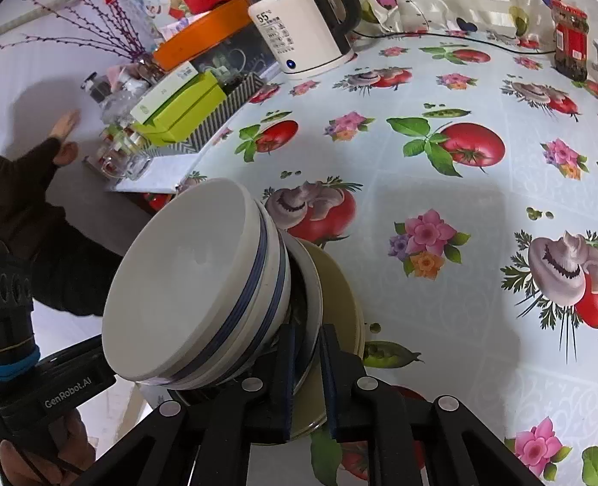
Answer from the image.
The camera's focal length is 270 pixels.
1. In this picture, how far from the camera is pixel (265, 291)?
10.2 centimeters.
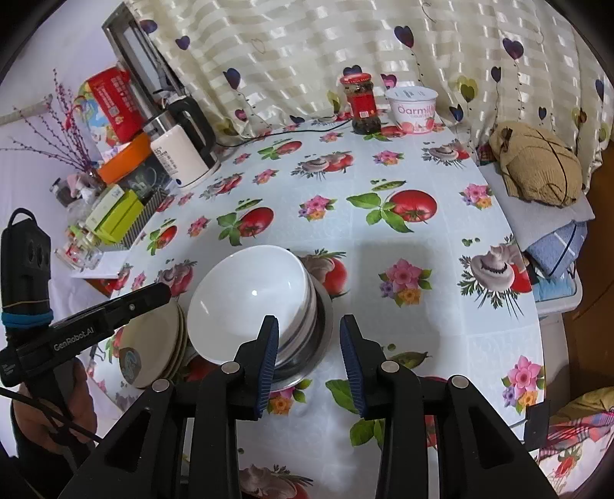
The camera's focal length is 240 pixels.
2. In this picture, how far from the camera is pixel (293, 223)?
34.6 centimeters.
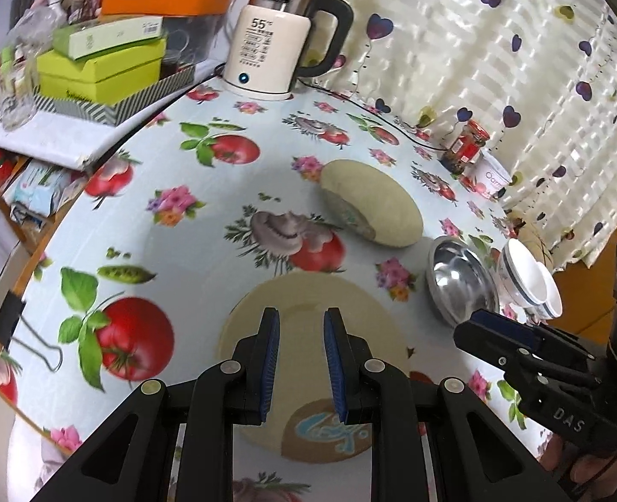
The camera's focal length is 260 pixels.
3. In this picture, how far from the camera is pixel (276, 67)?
37.7 centimeters.
